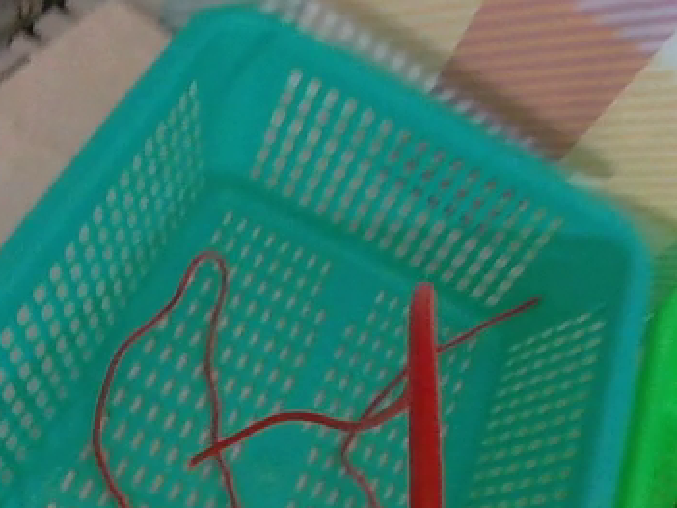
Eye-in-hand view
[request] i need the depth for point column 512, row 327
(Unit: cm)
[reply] 44.9 cm
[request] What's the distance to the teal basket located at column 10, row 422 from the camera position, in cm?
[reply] 31.5 cm
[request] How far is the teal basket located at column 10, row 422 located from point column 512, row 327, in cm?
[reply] 27.2 cm
